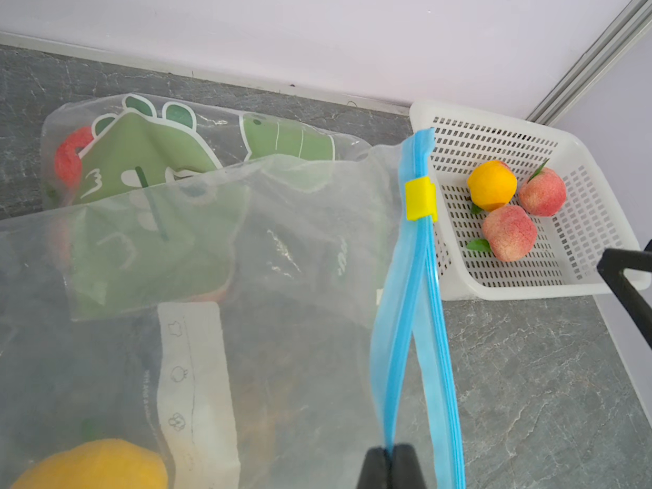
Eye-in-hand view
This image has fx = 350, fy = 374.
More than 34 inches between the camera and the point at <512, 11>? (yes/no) No.
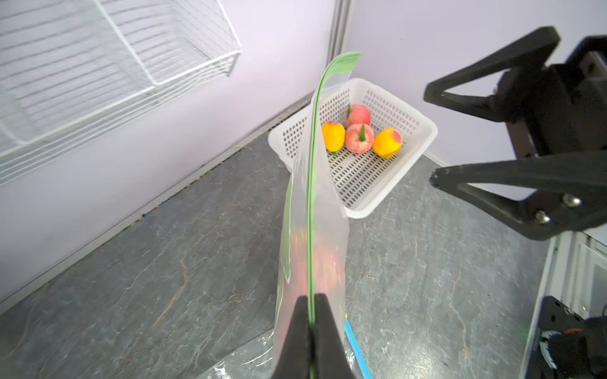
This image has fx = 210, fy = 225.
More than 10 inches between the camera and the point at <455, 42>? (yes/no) Yes.
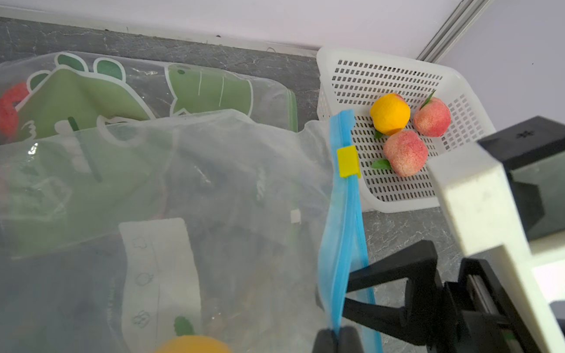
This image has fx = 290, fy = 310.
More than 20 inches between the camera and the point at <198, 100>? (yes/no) No.
